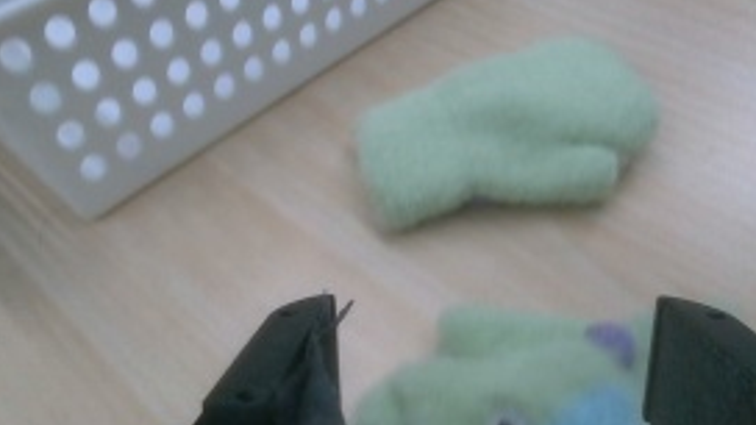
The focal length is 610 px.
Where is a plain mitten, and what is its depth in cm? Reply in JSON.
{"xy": [504, 131], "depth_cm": 22.2}
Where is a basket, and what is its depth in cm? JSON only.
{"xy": [129, 90], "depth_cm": 21.3}
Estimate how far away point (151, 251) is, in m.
0.225
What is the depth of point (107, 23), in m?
0.194
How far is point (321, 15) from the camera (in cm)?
25.8
